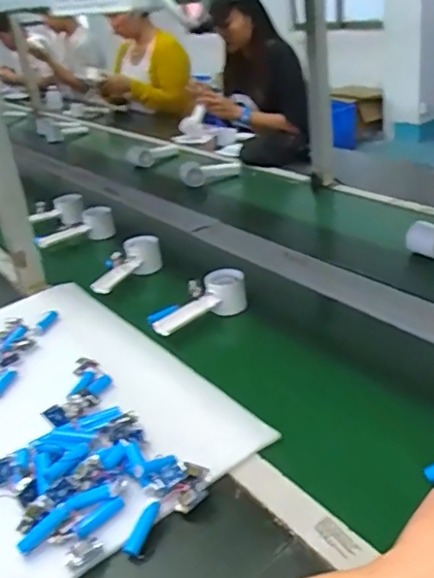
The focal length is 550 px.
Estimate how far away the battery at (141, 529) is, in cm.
50.0
